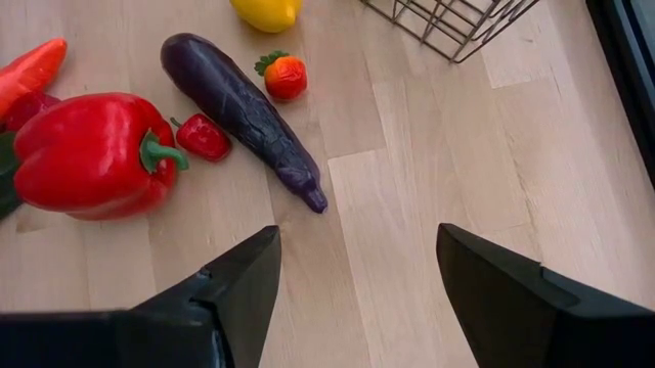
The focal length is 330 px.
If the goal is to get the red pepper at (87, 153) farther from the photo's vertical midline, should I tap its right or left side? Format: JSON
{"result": "right"}
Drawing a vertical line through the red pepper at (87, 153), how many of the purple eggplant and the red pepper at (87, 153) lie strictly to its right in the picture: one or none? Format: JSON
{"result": "one"}
